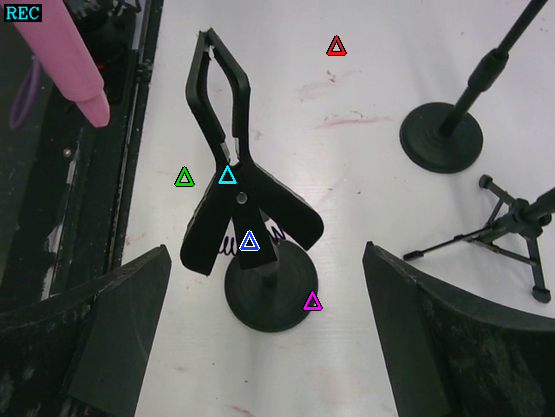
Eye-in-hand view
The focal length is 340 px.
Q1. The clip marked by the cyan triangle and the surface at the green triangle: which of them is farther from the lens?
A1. The surface at the green triangle

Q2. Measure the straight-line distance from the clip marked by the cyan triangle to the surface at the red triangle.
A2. 514 mm

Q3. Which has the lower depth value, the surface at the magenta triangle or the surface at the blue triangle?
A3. The surface at the blue triangle

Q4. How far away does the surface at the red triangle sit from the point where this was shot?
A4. 547 mm

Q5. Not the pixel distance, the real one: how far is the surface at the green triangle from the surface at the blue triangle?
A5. 366 mm

